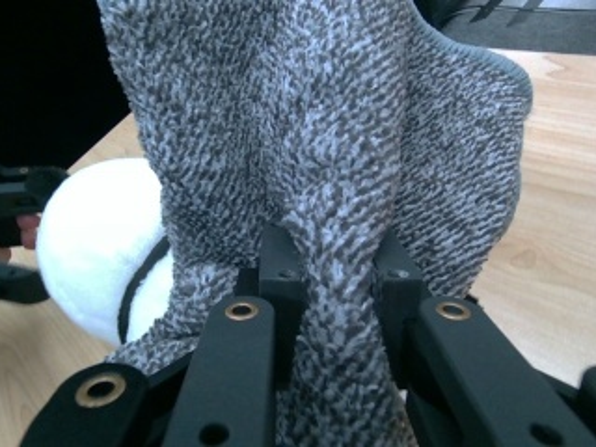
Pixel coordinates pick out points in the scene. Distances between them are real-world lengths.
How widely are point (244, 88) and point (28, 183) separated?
0.233m

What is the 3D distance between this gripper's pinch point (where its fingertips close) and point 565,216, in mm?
205

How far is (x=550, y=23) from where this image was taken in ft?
4.301

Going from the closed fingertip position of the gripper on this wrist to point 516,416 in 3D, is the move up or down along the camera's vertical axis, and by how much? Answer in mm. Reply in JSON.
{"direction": "down", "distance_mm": 18}

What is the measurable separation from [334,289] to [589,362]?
188 mm

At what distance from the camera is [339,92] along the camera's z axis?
0.279 ft

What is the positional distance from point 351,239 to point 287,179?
21mm

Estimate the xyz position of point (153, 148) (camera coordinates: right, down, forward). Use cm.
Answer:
(-3.3, -1.7, 9.3)

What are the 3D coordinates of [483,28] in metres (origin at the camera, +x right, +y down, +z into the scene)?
(0.645, -0.679, 1.415)

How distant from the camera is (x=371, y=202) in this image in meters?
0.083

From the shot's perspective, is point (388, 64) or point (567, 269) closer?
point (388, 64)

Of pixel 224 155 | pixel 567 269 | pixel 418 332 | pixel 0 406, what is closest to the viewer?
pixel 418 332

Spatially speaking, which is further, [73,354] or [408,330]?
[73,354]

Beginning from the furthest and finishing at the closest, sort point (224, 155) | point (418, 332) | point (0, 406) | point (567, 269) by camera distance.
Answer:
1. point (0, 406)
2. point (567, 269)
3. point (224, 155)
4. point (418, 332)

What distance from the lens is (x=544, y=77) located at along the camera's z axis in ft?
1.048

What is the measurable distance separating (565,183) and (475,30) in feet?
4.603

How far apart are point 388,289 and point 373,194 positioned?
0.020 metres

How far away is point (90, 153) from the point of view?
51.9 centimetres

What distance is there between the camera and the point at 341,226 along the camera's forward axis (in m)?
0.082

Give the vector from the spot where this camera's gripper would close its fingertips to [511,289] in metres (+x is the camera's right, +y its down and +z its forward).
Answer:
(0.115, 0.031, 0.119)

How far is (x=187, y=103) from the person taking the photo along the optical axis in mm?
91

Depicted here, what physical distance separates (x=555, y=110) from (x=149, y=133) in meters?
0.307

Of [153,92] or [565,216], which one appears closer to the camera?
[153,92]

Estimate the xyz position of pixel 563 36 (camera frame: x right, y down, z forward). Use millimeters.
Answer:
(816, -576, 1251)

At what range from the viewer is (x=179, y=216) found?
0.098m

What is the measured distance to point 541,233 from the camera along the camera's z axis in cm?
24.5

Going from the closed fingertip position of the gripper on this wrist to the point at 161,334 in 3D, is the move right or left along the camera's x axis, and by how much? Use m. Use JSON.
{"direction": "left", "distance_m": 0.038}
